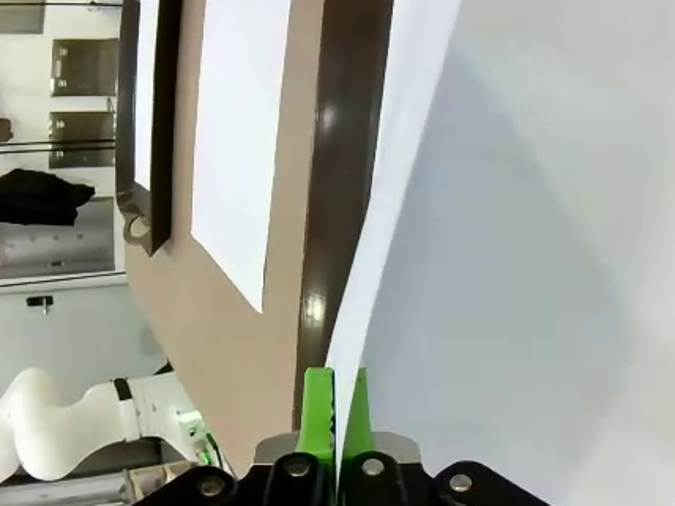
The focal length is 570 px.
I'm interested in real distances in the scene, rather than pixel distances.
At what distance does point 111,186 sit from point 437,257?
4.52m

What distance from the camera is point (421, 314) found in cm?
28.2

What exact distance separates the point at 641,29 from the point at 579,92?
3.4cm

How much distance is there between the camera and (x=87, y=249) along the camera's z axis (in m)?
4.46

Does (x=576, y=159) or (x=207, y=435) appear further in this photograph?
(x=207, y=435)

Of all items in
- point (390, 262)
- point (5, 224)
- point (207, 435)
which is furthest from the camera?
point (5, 224)

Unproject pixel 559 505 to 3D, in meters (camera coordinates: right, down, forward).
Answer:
(0.092, 0.106, 0.209)

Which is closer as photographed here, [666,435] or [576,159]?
[666,435]

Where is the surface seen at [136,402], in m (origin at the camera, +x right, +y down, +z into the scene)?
(-0.357, 0.269, 0.950)

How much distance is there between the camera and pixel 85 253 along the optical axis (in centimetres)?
446.3

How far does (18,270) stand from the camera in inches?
166.11

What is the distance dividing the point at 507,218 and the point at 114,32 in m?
4.50

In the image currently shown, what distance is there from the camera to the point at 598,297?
19.0 cm

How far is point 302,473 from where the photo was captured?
0.339 ft

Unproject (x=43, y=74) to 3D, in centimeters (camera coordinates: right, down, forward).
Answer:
(-226.5, -135.5, 382.6)

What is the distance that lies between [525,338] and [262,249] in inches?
10.96

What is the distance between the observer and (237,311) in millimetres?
526

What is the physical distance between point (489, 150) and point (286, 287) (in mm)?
232

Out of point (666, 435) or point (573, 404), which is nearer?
point (666, 435)

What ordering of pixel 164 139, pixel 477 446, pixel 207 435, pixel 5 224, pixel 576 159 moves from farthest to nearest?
1. pixel 5 224
2. pixel 207 435
3. pixel 164 139
4. pixel 477 446
5. pixel 576 159

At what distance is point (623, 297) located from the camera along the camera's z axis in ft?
0.59

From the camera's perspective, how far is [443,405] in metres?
0.27

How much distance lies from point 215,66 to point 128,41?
0.42 metres
